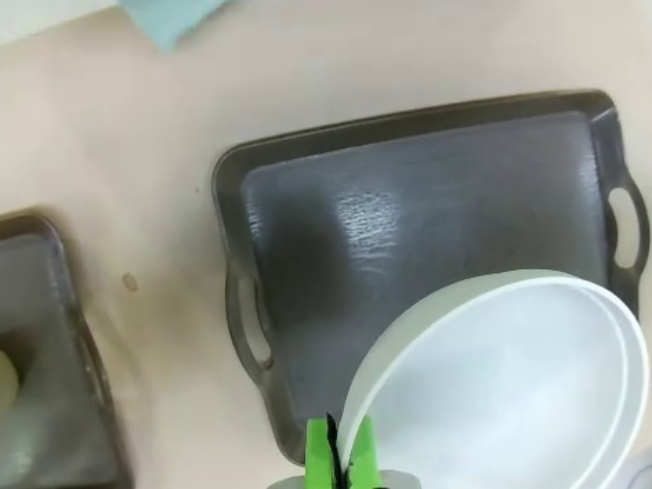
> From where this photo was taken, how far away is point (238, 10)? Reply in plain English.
It's roughly 39.5 centimetres from the lens.
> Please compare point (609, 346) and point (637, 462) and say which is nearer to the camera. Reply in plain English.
Should be point (609, 346).
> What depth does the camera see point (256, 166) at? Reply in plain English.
I'd estimate 40.7 centimetres.
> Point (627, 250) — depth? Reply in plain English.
45.8 centimetres, roughly.
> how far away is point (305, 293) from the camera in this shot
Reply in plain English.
Its depth is about 42.7 centimetres.
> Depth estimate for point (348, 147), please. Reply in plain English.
Estimated at 41.8 centimetres.
